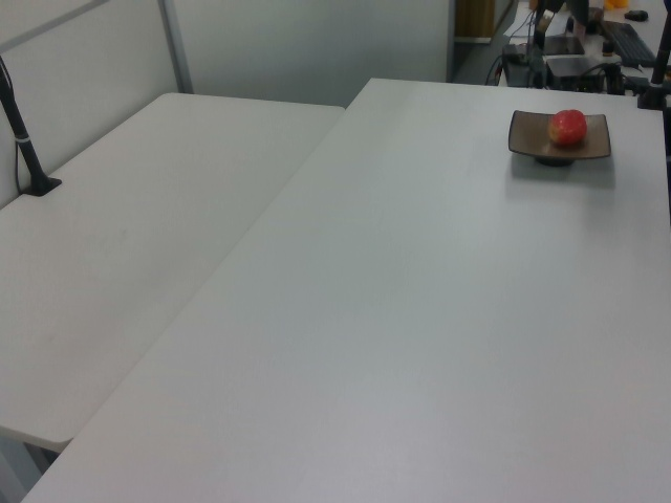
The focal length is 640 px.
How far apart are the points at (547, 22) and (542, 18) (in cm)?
1.4
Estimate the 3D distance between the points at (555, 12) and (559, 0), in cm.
2.4
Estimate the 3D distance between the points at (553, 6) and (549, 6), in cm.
0.6
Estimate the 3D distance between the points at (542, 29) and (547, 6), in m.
0.039
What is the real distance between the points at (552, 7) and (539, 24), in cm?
4.0
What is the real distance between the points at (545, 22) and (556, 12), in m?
0.024
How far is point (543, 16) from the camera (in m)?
1.146
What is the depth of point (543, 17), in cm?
114.0
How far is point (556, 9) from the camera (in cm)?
111.6
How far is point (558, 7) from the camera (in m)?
1.111
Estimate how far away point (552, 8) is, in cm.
111.9
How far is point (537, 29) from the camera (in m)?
1.159
